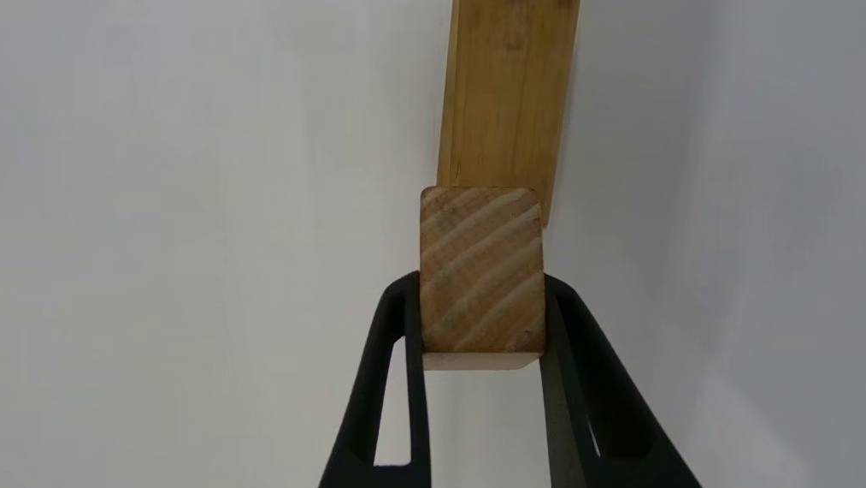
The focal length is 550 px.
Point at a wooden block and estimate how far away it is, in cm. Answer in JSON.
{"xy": [483, 274], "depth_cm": 11.2}
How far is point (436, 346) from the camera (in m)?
0.11
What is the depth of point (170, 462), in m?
0.28
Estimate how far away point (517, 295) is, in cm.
11.1
